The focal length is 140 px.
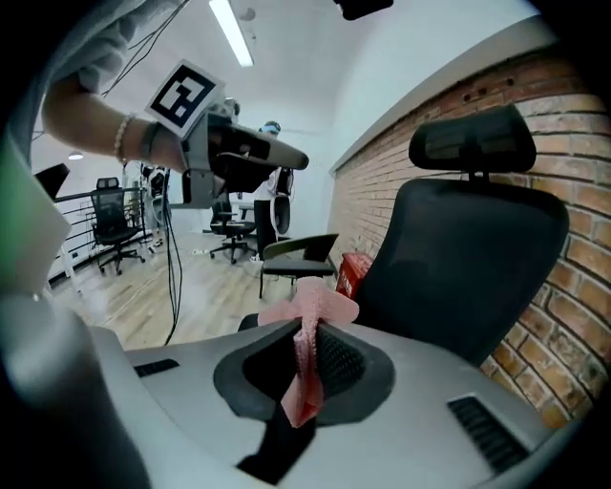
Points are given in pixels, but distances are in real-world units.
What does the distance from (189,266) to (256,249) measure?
0.960 m

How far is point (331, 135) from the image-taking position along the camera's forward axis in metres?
2.199

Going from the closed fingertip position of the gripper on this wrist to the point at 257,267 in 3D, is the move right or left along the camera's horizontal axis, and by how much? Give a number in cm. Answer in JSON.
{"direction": "left", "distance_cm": 61.2}

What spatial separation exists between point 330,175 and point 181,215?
3365 millimetres

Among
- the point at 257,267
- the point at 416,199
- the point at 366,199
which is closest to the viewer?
the point at 416,199

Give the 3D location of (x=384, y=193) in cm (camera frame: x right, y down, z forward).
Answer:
(50.1, -32.5, 85.1)

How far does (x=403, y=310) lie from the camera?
337 millimetres

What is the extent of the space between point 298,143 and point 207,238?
2.473 m

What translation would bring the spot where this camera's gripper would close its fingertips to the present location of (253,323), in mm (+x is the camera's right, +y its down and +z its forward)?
(-171, 210, 313)

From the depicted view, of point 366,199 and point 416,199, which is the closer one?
point 416,199

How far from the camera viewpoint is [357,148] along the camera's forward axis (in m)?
1.200

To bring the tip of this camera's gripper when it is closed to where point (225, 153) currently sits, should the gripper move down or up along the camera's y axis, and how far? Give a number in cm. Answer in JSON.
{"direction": "up", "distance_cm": 14.8}

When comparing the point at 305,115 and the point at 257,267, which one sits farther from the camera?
the point at 305,115

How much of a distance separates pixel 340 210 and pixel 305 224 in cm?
98.2

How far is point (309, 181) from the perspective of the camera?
8.282 feet

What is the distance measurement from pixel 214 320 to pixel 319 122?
126.32 inches

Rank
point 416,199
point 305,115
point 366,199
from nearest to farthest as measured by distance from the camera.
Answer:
point 416,199 < point 366,199 < point 305,115

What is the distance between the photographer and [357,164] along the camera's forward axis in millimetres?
1365

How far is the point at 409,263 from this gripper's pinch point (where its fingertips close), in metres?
0.405

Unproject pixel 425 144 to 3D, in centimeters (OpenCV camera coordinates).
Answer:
(34.9, -29.2, 30.5)

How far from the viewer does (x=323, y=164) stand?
2.438m

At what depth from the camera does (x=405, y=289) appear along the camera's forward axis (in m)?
0.354

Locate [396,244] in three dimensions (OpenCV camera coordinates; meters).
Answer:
(0.294, 0.003, 0.432)

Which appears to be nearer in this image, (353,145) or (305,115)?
(353,145)

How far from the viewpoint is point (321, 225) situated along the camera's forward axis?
8.835 ft

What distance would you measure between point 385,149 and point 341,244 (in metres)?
1.075

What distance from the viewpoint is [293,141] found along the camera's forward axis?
7.571 feet
